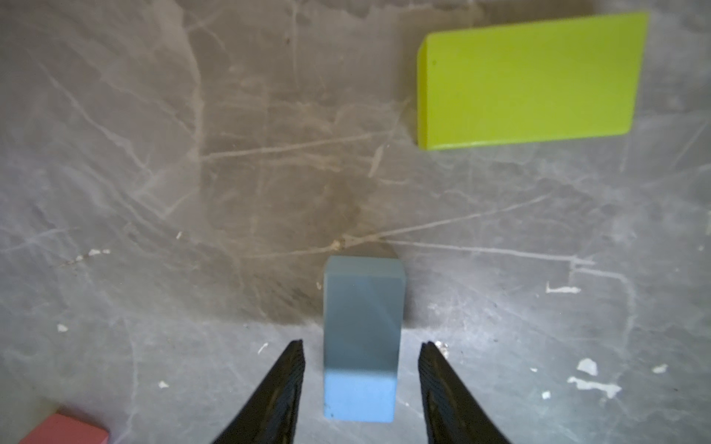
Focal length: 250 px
Question: In 'the blue block located at <364, 282> is ___ the camera than the pink block located at <63, 429>', which phrase, farther from or closer to, would make the sentence right?
Answer: closer to

Question: Plotting raw top-origin pixel (x, y) centers on a standard y-up chart, which point sits nearer the chart's bottom, the blue block located at <364, 282> or the lime green block located at <527, 82>?
Answer: the lime green block

Question: To find the lime green block located at <527, 82> in the image after spotting the pink block located at <63, 429>, should I look right or left?
Answer: right

Question: Dragging both straight at the camera, does the blue block located at <364, 282> reach it before the pink block located at <63, 429>?
Answer: yes

Question: Which of the blue block located at <364, 282> or the pink block located at <63, 429> has the larger y coordinate if y increases downward in the image?
Answer: the pink block

Question: To keep a tool well away from the blue block located at <364, 282>, on which side of the lime green block located at <527, 82> should it wait, left or right in the image?
Answer: right

